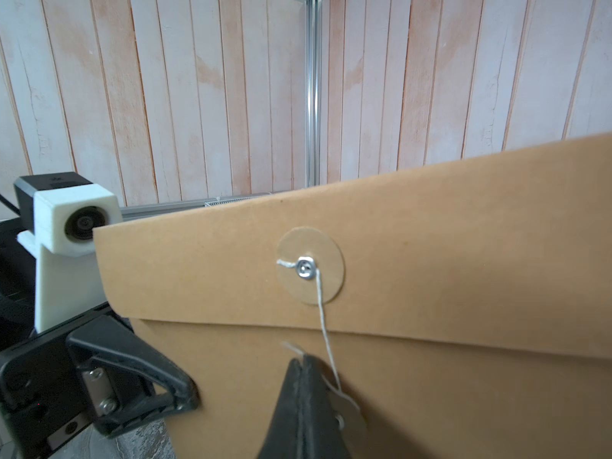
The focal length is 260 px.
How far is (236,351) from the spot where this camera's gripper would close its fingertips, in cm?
3.2

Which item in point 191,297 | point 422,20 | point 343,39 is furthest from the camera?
point 343,39

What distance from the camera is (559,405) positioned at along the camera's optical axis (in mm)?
62

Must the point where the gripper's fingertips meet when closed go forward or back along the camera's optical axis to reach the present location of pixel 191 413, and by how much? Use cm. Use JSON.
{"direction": "forward", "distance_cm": 3.9}

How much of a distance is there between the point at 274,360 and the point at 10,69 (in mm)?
695

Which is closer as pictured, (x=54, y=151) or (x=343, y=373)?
(x=343, y=373)

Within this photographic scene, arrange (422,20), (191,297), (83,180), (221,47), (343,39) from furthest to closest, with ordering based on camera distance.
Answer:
1. (343,39)
2. (221,47)
3. (422,20)
4. (83,180)
5. (191,297)

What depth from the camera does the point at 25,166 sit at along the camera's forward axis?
0.479 m

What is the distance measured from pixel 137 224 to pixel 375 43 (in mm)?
718

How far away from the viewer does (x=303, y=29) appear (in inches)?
30.43

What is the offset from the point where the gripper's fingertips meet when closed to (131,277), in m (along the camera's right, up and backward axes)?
(-0.082, 0.029, -0.024)

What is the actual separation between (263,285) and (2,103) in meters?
0.676

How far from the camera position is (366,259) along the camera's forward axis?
72 mm

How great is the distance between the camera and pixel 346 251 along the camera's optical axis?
74mm

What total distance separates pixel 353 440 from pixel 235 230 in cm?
7.9

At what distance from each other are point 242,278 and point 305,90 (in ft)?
2.740

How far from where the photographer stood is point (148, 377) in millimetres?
129

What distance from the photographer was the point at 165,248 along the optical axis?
0.106 m

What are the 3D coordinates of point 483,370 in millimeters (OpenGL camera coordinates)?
(46, -34, -68)

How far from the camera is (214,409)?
4.91 inches

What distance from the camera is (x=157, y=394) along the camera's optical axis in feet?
0.465

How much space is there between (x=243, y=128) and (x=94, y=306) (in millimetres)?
632

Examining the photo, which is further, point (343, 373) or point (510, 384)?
point (343, 373)

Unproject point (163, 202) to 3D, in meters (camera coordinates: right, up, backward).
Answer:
(-0.348, 0.061, -0.624)

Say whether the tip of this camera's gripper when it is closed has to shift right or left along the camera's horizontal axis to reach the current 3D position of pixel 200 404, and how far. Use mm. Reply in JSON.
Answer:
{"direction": "left", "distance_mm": 53}

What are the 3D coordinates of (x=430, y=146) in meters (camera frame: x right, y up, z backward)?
(0.277, 0.173, -0.570)

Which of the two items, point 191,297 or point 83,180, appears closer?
point 191,297
